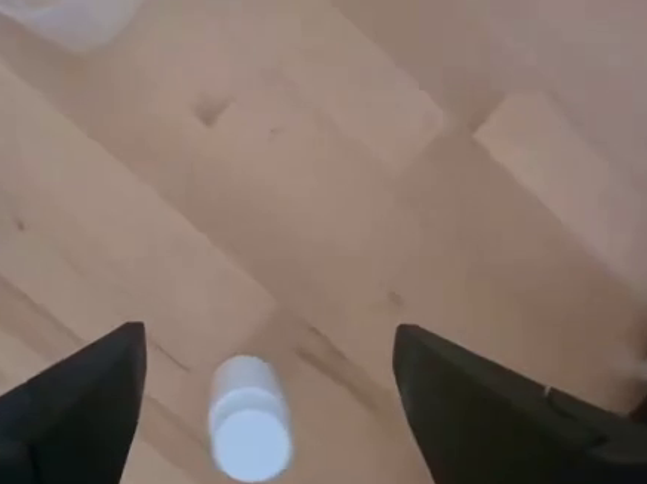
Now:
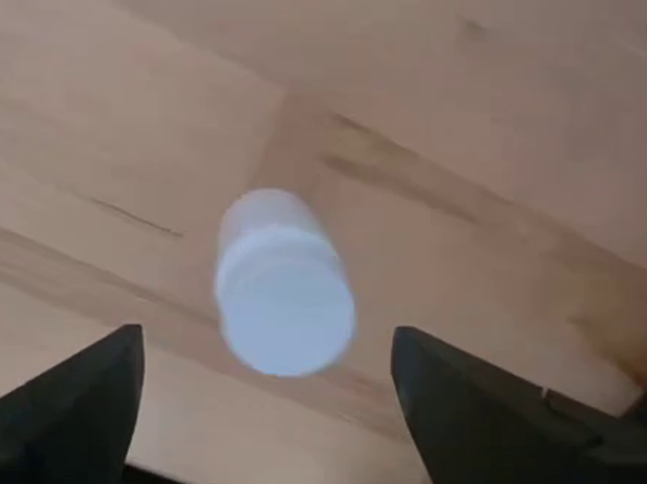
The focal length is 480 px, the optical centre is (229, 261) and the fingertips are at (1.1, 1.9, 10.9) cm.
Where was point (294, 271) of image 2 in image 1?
[264, 419]
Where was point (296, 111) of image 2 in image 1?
[283, 315]
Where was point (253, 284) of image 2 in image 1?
[234, 426]
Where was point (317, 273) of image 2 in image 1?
[271, 423]
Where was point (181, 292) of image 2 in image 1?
[186, 417]
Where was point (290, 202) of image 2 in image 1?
[266, 370]
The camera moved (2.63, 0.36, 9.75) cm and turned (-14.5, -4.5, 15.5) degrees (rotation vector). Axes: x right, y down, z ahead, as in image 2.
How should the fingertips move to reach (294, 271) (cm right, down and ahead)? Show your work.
In image 1: (264, 419)
Lens distortion: small
Corrected for the turn = (264, 419) rotated by (14.5, 4.5, -15.5) degrees = (323, 275)
Parallax in x = 323 - 294 = 29 px
Pixels from centre = 323 - 229 = 94 px
Depth = (focal length · move right - pixels from centre · move ahead) / parallax = (480 · 2.63 - 94 · 9.75) / 29 = (1262.4 - 916.5) / 29 = 345.9 / 29 = 11.9 cm
Right of the camera = (x - centre x) · depth / focal length = (294 - 229) · 11.9 / 480 = 1.6 cm
Down from the camera = (y - centre y) · depth / focal length = (271 - 261) · 11.9 / 480 = 0.2 cm
From the fingertips = (right, down, depth) - fingertips = (1.6, 0.2, 11.9) - (1.1, 1.9, 10.9) = (0.5, -1.7, 1.0) cm
Between the fingers? maybe
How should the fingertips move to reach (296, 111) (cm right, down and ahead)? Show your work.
In image 1: (283, 315)
Lens distortion: small
Corrected for the turn = (283, 315) rotated by (14.5, 4.5, -15.5) degrees = (318, 172)
Parallax in y = 172 - 111 = 61 px
Pixels from centre = 172 - 261 = -89 px
Depth = (focal length · move down - pixels from centre · move ahead) / parallax = (480 · 0.36 - (-89) · 9.75) / 61 = (172.8 - (-867.75)) / 61 = 1040.55 / 61 = 17.1 cm
Right of the camera = (x - centre x) · depth / focal length = (296 - 229) · 17.1 / 480 = 2.4 cm
Down from the camera = (y - centre y) · depth / focal length = (111 - 261) · 17.1 / 480 = -5.3 cm
From the fingertips = (right, down, depth) - fingertips = (2.4, -5.3, 17.1) - (1.1, 1.9, 10.9) = (1.3, -7.2, 6.2) cm
Between the fingers? no
